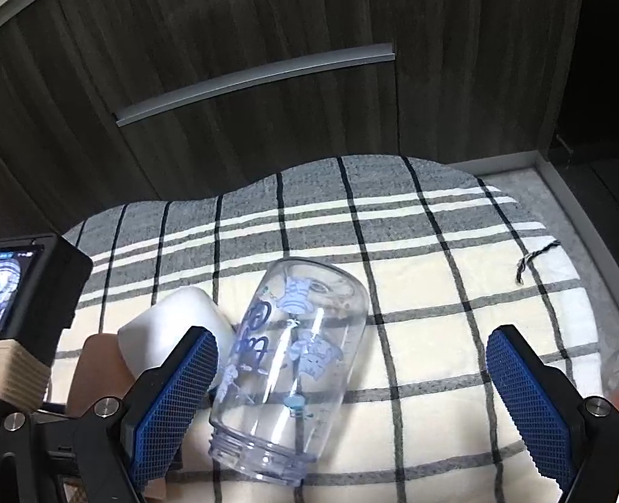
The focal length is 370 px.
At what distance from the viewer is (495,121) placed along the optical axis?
0.753m

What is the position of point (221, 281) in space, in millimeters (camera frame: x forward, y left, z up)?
(296, 72, -25)

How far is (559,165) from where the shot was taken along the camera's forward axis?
2.463 feet

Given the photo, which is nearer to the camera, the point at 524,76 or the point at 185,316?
the point at 185,316

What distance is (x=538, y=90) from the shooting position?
67.7 cm

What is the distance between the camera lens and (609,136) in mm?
530

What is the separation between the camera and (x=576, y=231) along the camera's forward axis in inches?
29.76

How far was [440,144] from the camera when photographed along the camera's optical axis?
0.808m

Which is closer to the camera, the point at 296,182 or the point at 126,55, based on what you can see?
the point at 296,182

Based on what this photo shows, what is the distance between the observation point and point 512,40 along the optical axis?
58.1 centimetres

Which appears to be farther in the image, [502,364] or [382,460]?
[382,460]

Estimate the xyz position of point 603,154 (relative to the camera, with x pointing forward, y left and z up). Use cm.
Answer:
(56.4, -60.2, 19.6)

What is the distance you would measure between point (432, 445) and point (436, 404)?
1.05 inches

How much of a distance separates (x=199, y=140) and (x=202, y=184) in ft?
0.424

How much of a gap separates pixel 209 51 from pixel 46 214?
0.682m

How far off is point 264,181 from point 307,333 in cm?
21.1

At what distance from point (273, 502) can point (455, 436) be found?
119mm

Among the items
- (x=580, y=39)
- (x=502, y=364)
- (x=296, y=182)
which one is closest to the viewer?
(x=502, y=364)

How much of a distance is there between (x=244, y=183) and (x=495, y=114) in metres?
0.618

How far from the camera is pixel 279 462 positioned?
16.2 centimetres

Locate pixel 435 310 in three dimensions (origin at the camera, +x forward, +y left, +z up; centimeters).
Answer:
(24.4, -8.6, -4.2)

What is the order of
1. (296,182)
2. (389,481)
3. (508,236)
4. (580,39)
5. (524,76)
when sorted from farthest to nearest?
(524,76) → (580,39) → (296,182) → (508,236) → (389,481)

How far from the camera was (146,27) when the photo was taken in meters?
0.530
